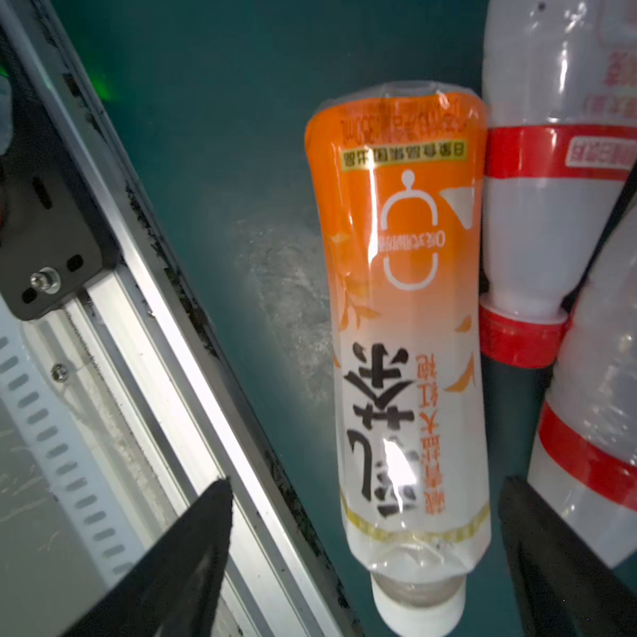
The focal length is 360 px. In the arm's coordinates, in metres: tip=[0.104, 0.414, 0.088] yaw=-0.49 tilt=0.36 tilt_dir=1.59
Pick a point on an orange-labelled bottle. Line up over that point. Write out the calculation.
Orange-labelled bottle: at (404, 308)
Spot straight below the gripper: (369, 444)
Gap right in the picture ≈ 0.011 m
Gap up in the picture ≈ 0.043 m
Picture right, in the arm's axes = (cos(yaw), sin(yaw)) = (cos(-0.49), sin(-0.49)) = (0.882, -0.471)
Picture up, in the arm's axes = (-sin(yaw), cos(yaw)) = (0.471, 0.882)
Move = gap right * picture right + gap up * picture up = 0.011 * (0.882, -0.471) + 0.043 * (0.471, 0.882) = (0.030, 0.033) m
Goal = tip + move = (0.104, 0.414) + (0.030, 0.033) = (0.134, 0.447) m
Distance to move = sqrt(0.030^2 + 0.033^2) = 0.045 m
Lined up before the move (within 0.02 m)? 0.045 >= 0.02, so no
